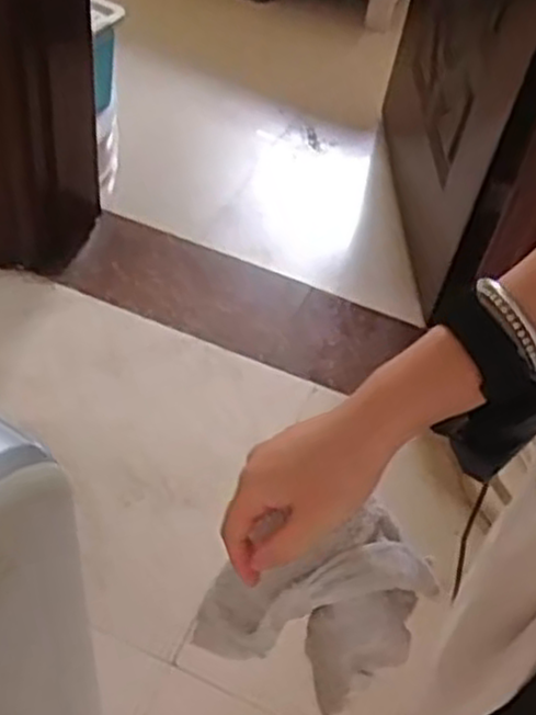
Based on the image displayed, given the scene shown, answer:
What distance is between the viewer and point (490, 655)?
0.641 m

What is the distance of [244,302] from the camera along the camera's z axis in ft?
5.988

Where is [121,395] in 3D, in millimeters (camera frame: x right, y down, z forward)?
(-290, 79, 1601)

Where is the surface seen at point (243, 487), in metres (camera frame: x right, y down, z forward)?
(-0.014, 0.074, 0.458)

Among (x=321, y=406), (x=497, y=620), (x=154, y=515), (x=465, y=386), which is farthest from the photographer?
(x=321, y=406)

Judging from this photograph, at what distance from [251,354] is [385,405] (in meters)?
1.317

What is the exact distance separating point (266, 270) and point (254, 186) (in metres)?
0.259

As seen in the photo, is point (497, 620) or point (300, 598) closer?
point (300, 598)

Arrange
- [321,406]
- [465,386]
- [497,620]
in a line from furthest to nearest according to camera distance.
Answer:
[321,406] > [497,620] > [465,386]

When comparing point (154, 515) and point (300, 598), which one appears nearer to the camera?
point (300, 598)

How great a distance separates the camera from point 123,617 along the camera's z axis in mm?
1285

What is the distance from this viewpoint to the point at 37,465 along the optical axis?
496 millimetres

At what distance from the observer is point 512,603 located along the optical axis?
0.608 metres

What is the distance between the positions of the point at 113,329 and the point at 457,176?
2.569 ft

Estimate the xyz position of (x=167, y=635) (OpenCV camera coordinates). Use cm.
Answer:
(-16.3, 44.9, 128.6)

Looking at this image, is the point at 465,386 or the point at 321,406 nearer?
the point at 465,386

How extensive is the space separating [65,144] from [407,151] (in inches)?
35.73

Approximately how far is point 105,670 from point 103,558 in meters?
0.194

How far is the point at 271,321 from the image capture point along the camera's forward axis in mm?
1778

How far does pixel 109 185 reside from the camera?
7.030ft

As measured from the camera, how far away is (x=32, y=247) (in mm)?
1958

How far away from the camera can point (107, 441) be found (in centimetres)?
152.1

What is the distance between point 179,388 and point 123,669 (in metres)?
0.594
